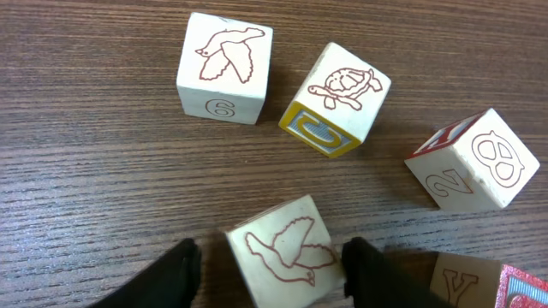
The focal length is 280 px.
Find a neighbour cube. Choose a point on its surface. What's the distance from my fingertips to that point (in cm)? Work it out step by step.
Where the fingertips would meet: pixel (271, 253), depth ≈ 9.5 cm
Neighbour cube: pixel (225, 56), depth ≈ 9.7 cm
Forward = object depth − fingertip depth = 9.7 − 9.5 = 0.2 cm
Right of the fingertips ≈ -1.6 cm
Down from the fingertips ≈ -6.8 cm
Distance = √(forward² + right² + down²) = √(0.2² + (-1.6)² + (-6.8)²) = 7.0 cm
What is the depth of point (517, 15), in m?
0.18
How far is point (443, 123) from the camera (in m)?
0.15
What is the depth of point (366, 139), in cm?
13.5
